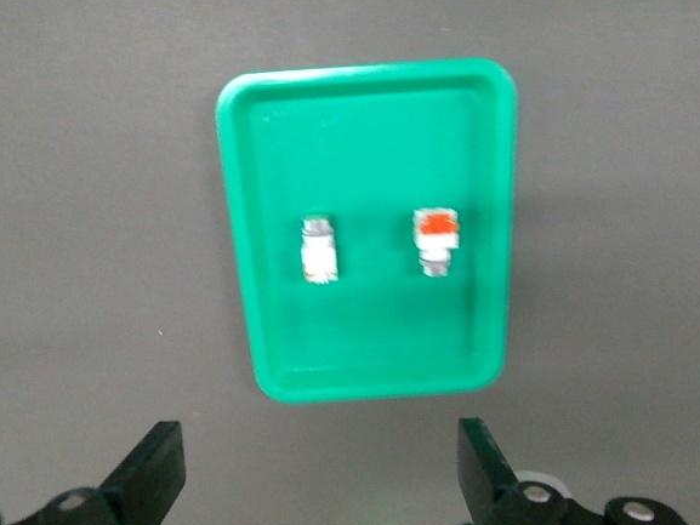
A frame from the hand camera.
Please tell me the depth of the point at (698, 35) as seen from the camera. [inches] Depth: 17 in.
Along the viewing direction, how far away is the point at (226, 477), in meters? The point at (226, 477) sits about 0.57 m away.
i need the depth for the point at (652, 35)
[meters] Close to 0.43 m.
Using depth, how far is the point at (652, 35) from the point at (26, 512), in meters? roughly 0.87 m
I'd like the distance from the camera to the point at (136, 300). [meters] That's 0.50 m.
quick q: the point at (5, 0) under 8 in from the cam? no
